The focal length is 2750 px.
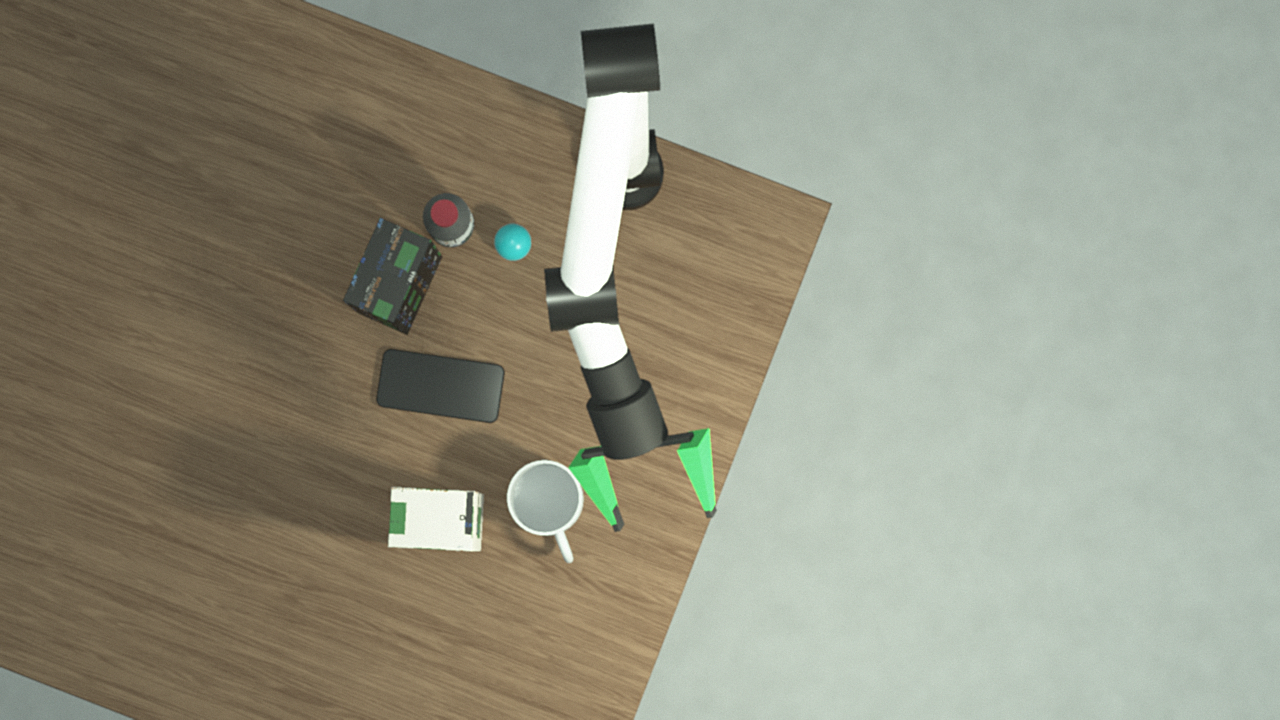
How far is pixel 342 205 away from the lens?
10.520 feet

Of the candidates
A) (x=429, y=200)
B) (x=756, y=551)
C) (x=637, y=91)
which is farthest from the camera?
(x=756, y=551)

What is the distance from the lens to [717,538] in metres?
3.946

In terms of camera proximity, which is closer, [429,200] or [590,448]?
[590,448]

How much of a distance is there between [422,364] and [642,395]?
445 mm

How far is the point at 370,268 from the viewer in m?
3.024

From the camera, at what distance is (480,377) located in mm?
3184

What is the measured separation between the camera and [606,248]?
8.987 ft

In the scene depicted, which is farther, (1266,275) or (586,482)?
(1266,275)

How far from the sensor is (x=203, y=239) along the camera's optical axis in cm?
320.4

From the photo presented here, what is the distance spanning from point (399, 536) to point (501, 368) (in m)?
0.275

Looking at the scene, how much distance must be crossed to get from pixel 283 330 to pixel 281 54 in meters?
0.324

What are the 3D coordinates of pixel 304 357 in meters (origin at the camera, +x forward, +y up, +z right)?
(3.194, 0.003, -0.390)

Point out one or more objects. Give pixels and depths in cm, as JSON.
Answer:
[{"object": "box", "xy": [435, 519], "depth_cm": 300.9}, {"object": "phone", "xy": [440, 385], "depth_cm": 318.4}]

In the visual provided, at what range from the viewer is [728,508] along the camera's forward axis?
12.957ft

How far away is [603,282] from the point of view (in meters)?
2.770

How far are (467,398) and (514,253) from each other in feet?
0.581

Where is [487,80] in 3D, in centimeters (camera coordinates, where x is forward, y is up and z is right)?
(321.6, 32.7, -17.8)
